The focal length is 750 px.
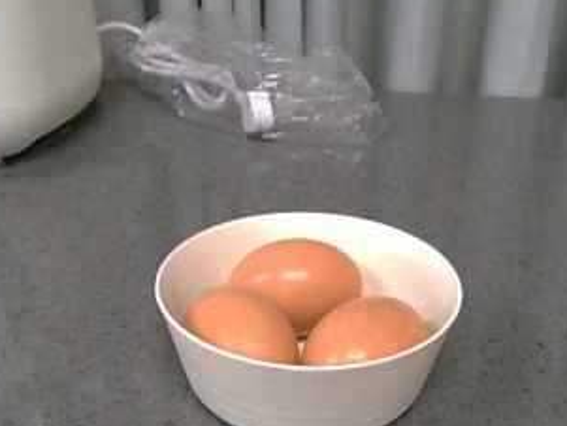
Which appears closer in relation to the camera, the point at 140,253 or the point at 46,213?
the point at 140,253

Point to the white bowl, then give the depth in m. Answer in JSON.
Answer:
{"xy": [307, 377], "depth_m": 0.240}

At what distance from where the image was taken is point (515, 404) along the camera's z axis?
0.965 ft

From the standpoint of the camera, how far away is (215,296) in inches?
11.22

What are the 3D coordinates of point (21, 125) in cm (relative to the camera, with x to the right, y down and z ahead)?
(-17.2, -5.7, 49.9)

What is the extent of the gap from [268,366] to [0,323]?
16.2 cm

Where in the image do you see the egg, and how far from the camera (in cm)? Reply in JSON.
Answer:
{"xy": [292, 278], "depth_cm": 30.2}

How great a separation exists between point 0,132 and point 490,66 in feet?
1.441

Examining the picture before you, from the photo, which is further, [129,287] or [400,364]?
[129,287]

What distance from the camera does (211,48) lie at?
2.110ft

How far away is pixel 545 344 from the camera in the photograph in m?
0.333

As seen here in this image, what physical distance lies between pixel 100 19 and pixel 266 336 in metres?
0.507

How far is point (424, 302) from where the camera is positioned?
0.304 meters

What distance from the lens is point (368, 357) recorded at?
0.253 metres

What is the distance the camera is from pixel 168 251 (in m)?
0.409

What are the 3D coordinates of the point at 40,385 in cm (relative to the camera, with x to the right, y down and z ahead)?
(-9.9, 7.0, 30.0)

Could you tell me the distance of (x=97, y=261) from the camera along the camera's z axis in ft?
1.307

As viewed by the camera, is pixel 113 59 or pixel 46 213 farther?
pixel 113 59

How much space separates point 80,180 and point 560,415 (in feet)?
1.100
